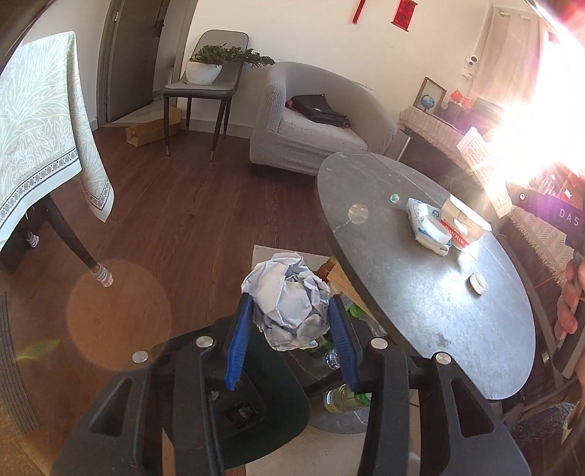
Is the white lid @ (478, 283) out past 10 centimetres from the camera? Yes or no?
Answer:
Yes
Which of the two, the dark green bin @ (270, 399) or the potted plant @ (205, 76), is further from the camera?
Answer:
The potted plant
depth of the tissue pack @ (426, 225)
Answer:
Approximately 219 millimetres
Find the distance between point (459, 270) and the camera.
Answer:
Approximately 216 millimetres
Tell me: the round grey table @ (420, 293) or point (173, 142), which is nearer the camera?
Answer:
The round grey table @ (420, 293)
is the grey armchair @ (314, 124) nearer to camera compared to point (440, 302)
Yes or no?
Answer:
No
